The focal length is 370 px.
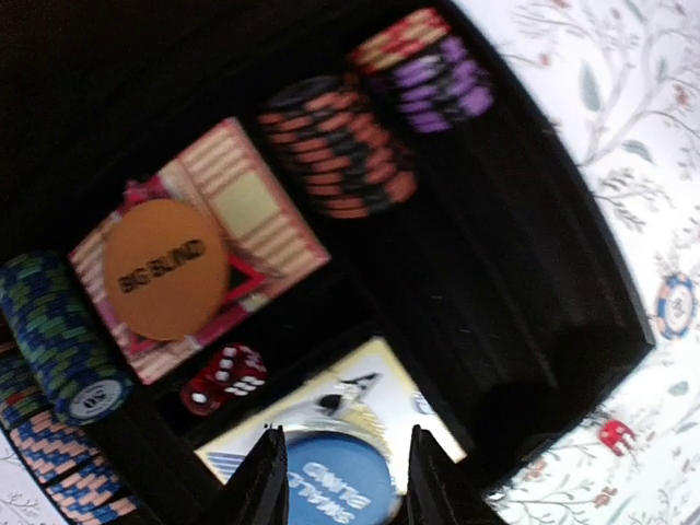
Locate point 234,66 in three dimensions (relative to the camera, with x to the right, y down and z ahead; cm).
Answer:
(-4.0, -6.7, 11.6)

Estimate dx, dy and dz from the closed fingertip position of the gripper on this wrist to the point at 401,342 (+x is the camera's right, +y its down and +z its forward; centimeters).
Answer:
(2.0, -2.0, 3.9)

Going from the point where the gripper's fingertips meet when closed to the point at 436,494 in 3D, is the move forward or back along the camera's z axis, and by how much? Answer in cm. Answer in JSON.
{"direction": "back", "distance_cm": 2.8}

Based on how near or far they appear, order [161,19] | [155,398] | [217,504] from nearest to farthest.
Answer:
[217,504] < [161,19] < [155,398]

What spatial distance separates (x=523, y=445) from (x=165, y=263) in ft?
0.499

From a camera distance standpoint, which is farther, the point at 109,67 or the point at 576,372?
the point at 576,372

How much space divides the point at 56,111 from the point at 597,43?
270mm

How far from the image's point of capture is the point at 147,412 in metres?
0.148

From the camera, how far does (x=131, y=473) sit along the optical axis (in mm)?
136

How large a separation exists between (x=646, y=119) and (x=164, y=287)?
10.15 inches

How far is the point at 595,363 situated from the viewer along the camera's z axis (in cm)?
13.4

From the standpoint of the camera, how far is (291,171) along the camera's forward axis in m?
0.125

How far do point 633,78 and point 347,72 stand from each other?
0.178 meters

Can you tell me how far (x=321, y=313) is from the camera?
0.448 feet

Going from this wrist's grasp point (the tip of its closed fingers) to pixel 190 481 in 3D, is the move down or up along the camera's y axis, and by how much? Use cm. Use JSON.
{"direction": "down", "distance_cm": 5.5}

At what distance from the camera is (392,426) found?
13.1 centimetres

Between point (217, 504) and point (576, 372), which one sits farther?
point (576, 372)

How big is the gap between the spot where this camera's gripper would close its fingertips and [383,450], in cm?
4.0

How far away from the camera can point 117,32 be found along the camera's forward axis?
3.84 inches

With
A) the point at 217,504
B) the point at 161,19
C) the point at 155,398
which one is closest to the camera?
the point at 217,504

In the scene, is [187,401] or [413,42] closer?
[413,42]

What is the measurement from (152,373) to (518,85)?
0.183 m

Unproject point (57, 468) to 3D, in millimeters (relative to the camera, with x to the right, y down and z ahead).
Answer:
(-127, 93, 111)

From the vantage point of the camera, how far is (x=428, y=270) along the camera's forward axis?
0.138 meters

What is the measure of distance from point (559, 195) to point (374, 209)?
0.262 ft

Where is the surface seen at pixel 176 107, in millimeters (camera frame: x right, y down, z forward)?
(-60, -53, 115)

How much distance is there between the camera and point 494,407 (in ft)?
0.461
